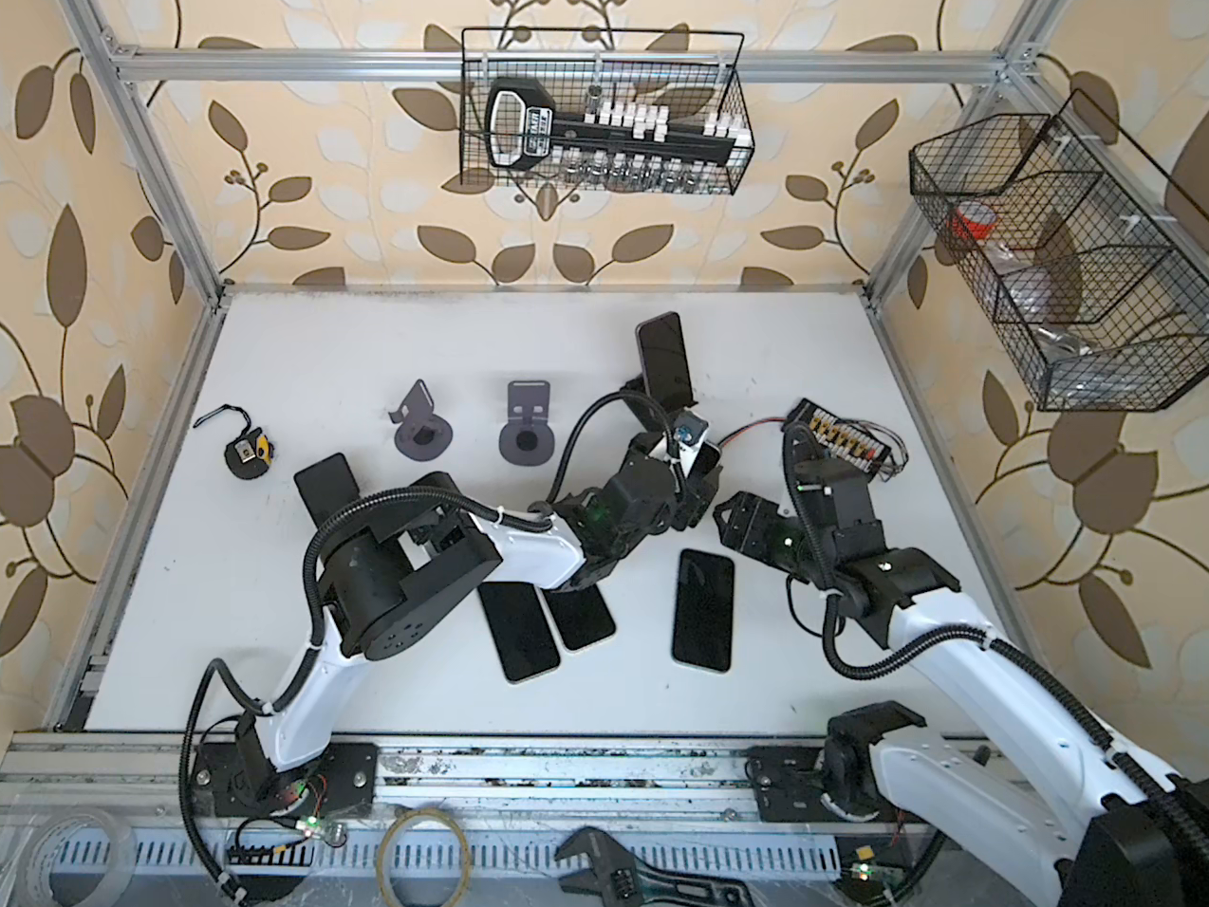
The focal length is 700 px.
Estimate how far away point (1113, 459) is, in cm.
79.4
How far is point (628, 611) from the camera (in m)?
0.869
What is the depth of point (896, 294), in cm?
123.1
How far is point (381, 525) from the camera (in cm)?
55.4
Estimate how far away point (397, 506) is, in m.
0.560
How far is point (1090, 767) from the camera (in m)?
0.433
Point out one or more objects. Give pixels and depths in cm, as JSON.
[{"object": "dark phone on left stand", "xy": [513, 609], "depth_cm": 86.7}, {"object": "silver-edged black phone", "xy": [583, 617], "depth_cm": 85.5}, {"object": "black square phone stand", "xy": [327, 485], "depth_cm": 88.1}, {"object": "black circuit board with wires", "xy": [871, 443], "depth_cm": 101.2}, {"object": "yellow black tape measure", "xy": [256, 451], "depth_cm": 98.8}]
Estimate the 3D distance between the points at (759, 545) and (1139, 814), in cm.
37.2
